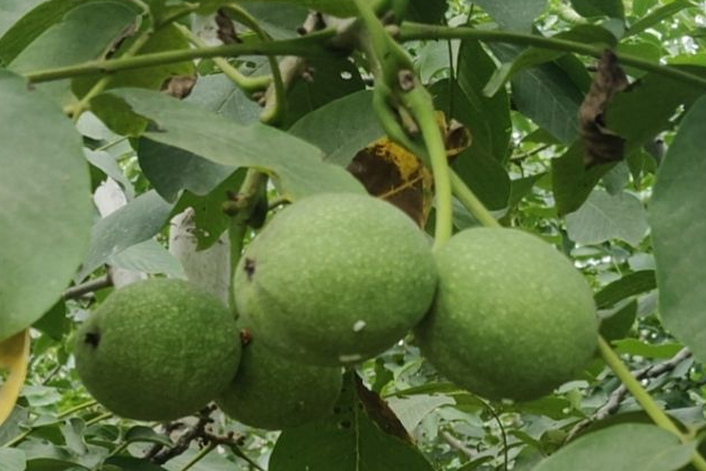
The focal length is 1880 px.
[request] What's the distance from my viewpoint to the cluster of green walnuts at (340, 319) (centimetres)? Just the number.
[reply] 46.9
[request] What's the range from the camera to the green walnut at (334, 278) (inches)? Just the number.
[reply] 18.2
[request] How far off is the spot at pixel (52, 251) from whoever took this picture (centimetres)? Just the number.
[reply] 42.4
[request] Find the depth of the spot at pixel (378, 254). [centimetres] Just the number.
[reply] 46.5
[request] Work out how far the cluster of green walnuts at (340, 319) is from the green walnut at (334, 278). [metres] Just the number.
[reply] 0.011
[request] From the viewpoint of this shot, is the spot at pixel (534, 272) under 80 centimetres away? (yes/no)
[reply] yes
